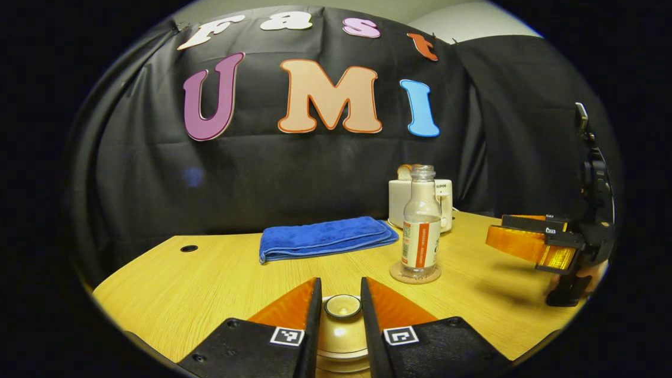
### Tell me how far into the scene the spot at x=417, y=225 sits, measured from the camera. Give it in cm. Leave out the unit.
24.0

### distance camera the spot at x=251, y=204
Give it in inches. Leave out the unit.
21.6

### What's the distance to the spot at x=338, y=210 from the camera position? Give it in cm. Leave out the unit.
61.8

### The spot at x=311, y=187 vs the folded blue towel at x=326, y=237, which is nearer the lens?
folded blue towel at x=326, y=237

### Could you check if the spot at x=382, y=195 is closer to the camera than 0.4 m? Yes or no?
No

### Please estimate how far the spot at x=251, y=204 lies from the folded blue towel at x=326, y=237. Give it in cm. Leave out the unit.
26.7

